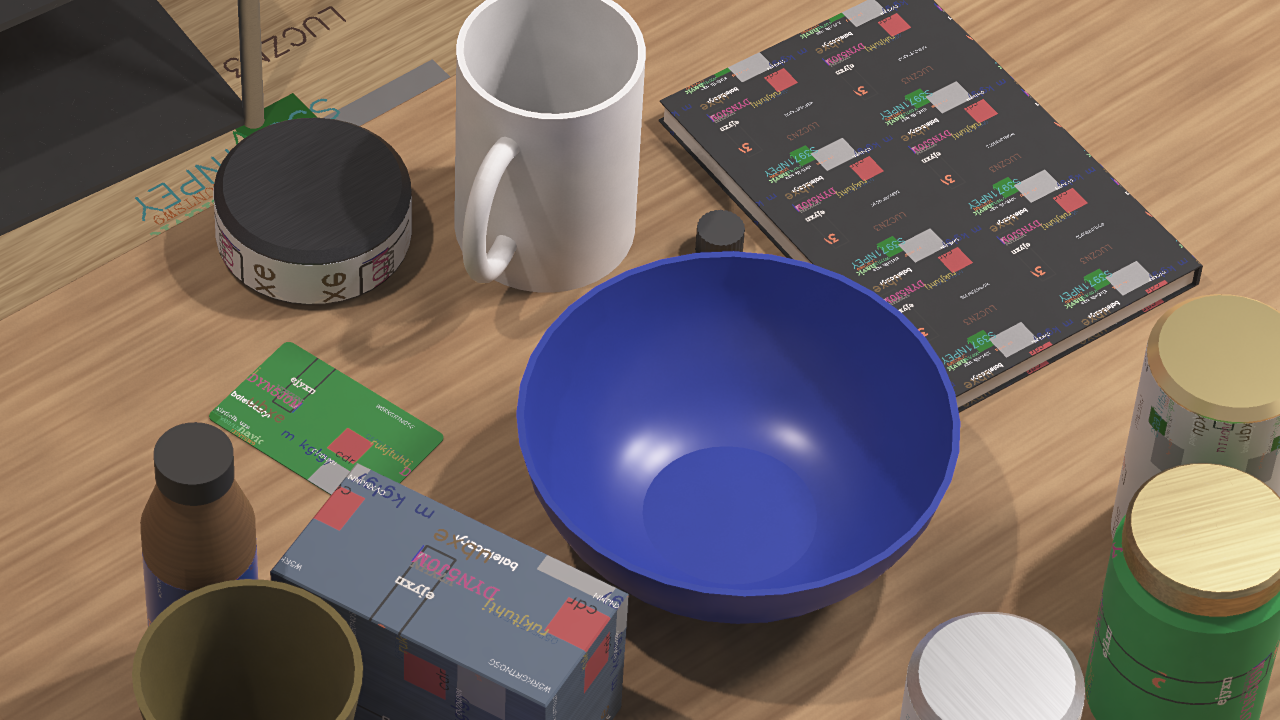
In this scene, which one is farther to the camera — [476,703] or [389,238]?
[389,238]

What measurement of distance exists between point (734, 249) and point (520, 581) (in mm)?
259

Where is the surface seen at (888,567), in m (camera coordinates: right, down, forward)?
(0.099, 0.082, 1.696)

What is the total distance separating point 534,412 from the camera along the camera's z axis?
173.7cm

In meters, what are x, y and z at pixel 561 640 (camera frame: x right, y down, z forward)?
(-0.030, 0.107, 1.633)

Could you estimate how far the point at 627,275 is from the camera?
176.6cm

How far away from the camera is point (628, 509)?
5.794 feet

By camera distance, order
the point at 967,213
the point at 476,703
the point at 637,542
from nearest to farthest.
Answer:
the point at 476,703, the point at 637,542, the point at 967,213

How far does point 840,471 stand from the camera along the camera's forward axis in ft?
5.838

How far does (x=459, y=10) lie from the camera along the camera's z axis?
3087 mm

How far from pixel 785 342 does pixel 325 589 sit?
254 mm

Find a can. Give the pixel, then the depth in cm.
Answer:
(313,211), 182.5 cm

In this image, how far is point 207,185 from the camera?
2.968 m

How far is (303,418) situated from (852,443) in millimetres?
231

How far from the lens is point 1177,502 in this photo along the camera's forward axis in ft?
5.387

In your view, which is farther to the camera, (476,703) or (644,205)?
(644,205)

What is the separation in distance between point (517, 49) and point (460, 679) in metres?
0.329

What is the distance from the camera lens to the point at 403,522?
1.666m

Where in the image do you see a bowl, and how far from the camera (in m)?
[737,434], 1.794 m
